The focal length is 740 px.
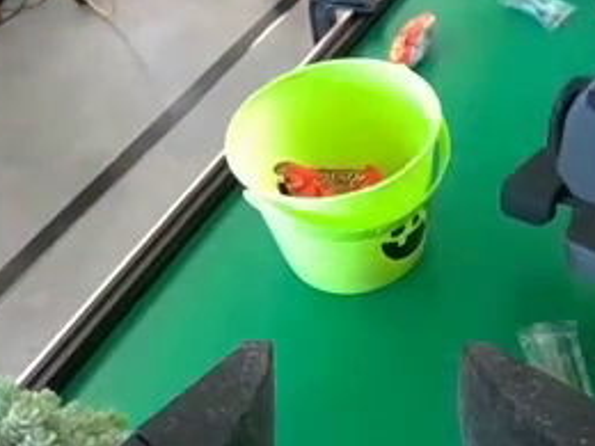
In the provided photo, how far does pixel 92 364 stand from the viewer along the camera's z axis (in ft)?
1.803

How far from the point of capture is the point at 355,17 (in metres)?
0.773

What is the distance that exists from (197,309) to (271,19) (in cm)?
206.1

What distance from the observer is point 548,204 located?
0.454m

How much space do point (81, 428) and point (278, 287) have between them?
0.210 metres

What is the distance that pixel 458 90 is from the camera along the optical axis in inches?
26.86

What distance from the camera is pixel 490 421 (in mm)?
90

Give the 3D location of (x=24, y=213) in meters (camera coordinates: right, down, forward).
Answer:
(-0.746, -0.024, 2.029)

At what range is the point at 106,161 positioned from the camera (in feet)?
6.955

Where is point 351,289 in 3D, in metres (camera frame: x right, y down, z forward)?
(0.039, 0.049, 0.540)

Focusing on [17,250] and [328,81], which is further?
[17,250]

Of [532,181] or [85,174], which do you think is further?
[85,174]

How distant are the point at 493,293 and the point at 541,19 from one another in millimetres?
339

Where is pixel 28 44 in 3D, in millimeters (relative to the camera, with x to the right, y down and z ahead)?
(-965, -640, 2682)

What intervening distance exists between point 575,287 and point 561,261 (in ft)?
0.077

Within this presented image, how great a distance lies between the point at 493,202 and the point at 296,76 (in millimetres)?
182

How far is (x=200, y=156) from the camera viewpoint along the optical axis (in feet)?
6.708

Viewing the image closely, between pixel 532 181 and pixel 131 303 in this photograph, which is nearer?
pixel 532 181

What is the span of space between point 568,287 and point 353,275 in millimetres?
149

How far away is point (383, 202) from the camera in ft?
1.505

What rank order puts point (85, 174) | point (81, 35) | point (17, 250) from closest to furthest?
point (17, 250) → point (85, 174) → point (81, 35)

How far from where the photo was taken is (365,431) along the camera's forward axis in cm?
46.8

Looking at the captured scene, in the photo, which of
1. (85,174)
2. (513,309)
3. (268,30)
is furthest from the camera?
(268,30)
